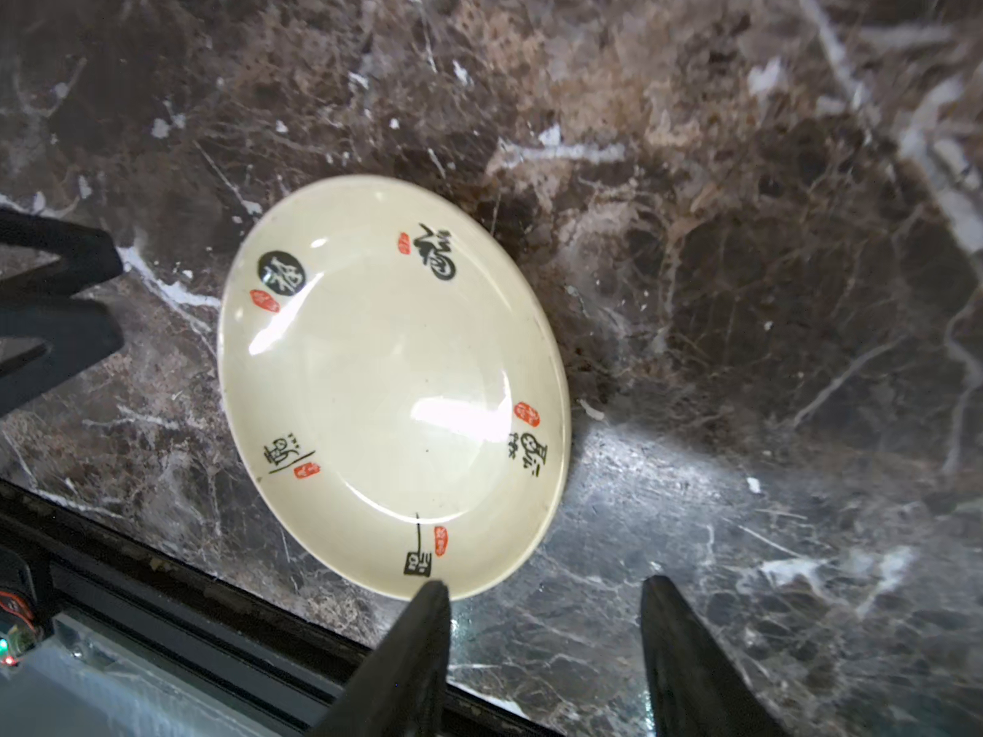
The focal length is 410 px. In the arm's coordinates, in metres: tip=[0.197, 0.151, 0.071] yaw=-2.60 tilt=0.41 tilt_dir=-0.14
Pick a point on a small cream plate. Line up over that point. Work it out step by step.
Small cream plate: at (394, 385)
Spot straight below the gripper: (596, 476)
Offset right in the image ≈ -0.081 m
Offset up in the image ≈ 0.027 m
Image right, in the arm's axes = (cos(yaw), sin(yaw)) = (cos(-2.60), sin(-2.60)) = (-0.857, -0.516)
Image up, in the arm's axes = (-sin(yaw), cos(yaw)) = (0.516, -0.857)
Move = offset right · image right + offset up · image up = -0.081 · (-0.857, -0.516) + 0.027 · (0.516, -0.857) = (0.083, 0.019) m
Target = tip + move = (0.197, 0.151) + (0.083, 0.019) = (0.280, 0.170) m
Length of the move = √(0.083² + 0.019²) = 0.085 m
Lined up before the move (within 0.02 m)? 0.085 ≥ 0.02, so no
